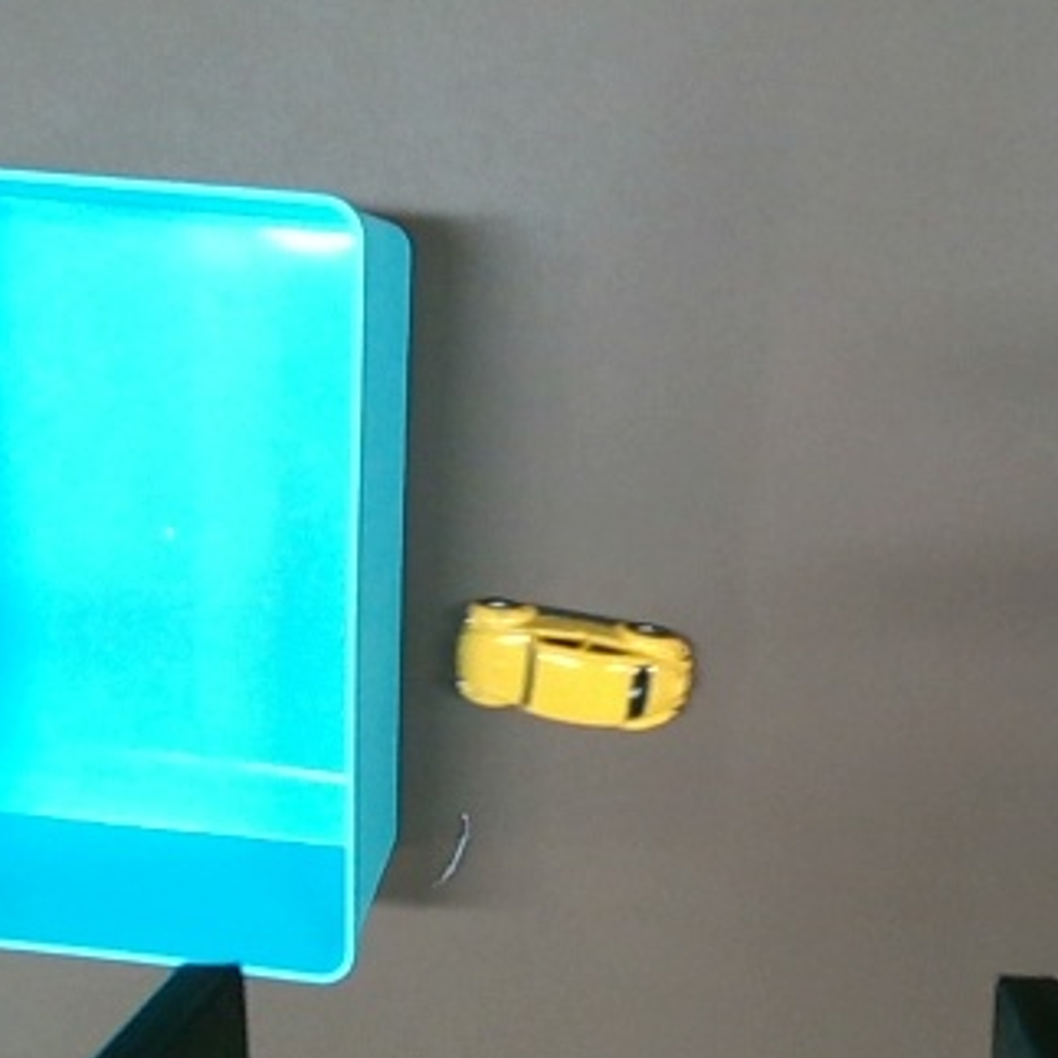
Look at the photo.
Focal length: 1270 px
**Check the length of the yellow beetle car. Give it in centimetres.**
10.6

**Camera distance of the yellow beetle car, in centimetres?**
56.2

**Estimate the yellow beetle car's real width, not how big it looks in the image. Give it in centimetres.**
5.1

